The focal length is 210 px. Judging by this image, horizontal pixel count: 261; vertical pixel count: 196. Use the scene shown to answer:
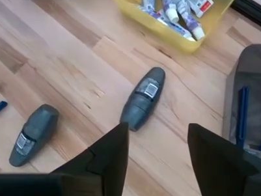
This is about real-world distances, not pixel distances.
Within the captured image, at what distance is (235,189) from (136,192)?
30.6 cm

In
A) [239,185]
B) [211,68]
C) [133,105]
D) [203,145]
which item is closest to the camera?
[239,185]

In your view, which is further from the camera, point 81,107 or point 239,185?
point 81,107

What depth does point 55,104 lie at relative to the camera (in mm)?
390

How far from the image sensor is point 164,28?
333mm

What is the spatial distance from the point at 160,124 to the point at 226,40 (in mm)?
193

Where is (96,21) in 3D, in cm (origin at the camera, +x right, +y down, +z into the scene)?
(-6.6, -15.1, 41.8)

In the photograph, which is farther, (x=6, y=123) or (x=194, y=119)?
(x=6, y=123)

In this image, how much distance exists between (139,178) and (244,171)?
30.6 cm

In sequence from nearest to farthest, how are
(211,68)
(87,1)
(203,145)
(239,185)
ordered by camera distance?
1. (239,185)
2. (203,145)
3. (211,68)
4. (87,1)

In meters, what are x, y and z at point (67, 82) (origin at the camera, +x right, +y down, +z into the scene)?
(-0.117, -0.028, 0.397)

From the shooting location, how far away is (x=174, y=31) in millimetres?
321

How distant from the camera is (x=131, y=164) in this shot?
1.151 feet

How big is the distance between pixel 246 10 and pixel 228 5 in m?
0.07

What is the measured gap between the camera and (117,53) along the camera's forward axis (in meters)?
0.40

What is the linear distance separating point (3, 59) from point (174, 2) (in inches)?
13.78

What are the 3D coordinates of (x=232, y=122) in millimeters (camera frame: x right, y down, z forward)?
(165, 40, 337)

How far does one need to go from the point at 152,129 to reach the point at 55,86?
0.20 meters

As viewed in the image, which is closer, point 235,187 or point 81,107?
point 235,187

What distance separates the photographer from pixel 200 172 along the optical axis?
89 mm

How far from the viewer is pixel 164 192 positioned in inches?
13.18

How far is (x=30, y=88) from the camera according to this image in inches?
15.91

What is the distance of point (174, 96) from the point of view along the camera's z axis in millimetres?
365
